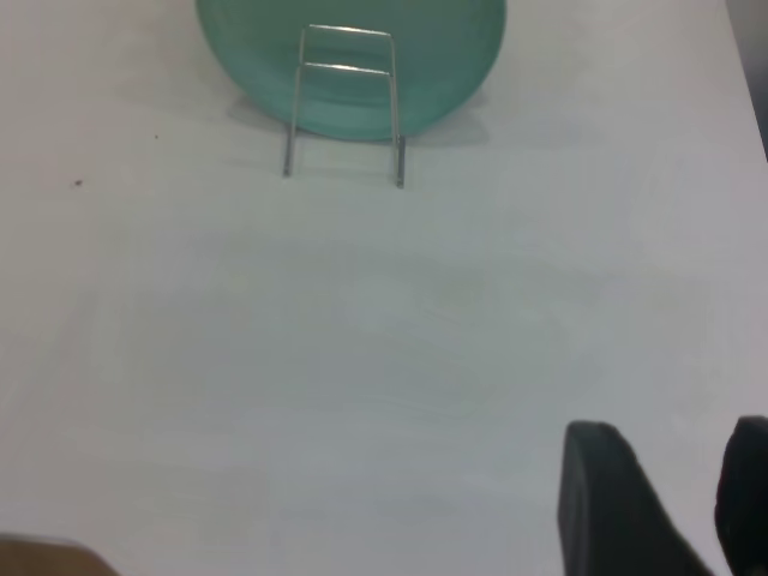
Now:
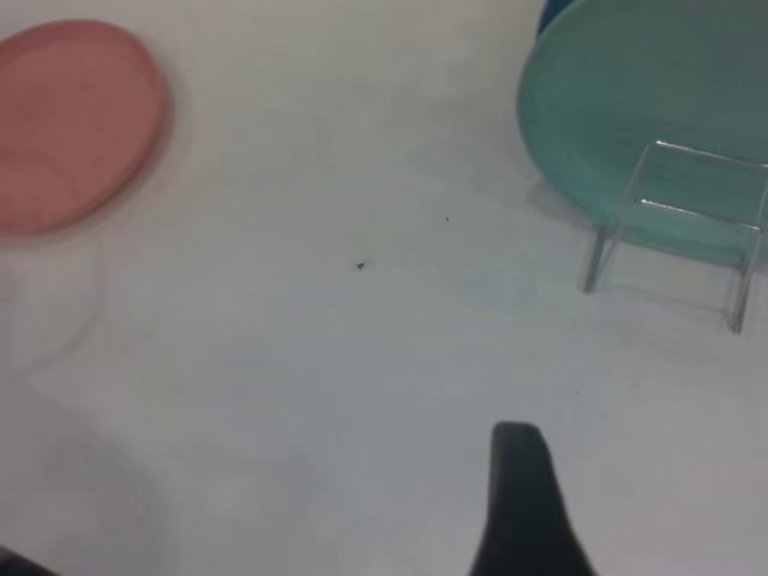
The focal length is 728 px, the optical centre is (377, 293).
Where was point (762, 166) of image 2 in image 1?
[394, 55]
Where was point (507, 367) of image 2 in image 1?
[229, 241]
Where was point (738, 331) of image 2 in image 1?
[401, 186]
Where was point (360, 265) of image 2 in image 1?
[77, 182]
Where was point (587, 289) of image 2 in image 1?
[285, 173]
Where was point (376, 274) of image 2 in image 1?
[97, 186]
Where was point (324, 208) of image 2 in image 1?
[36, 139]
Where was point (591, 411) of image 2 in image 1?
[303, 260]
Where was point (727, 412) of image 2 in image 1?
[403, 242]
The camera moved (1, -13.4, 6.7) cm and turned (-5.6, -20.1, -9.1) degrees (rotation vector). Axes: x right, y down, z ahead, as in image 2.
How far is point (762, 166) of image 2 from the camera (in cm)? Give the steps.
Same point in image 1: (394, 55)
Lens distortion: small
Without the rotation = (394, 55) rotated by (5.6, 20.1, 9.1) degrees = (719, -23)
Disparity in y = -23 - 166 = -189 px
Pixels from centre = -23 - 293 = -316 px
Depth = (focal length * move down - pixels from centre * move ahead) / disparity = (728 * (-13.4) - (-316) * 6.7) / (-189) = (-9755.2 - (-2117.2)) / (-189) = -7638 / (-189) = 40.4 cm
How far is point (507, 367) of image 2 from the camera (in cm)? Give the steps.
Same point in image 1: (229, 241)
Lens distortion: small
Without the rotation = (229, 241) rotated by (5.6, 20.1, 9.1) degrees = (502, 166)
Disparity in y = 166 - 367 = -201 px
Pixels from centre = 166 - 293 = -127 px
Depth = (focal length * move down - pixels from centre * move ahead) / disparity = (728 * (-13.4) - (-127) * 6.7) / (-201) = (-9755.2 - (-850.9)) / (-201) = -8904.3 / (-201) = 44.3 cm
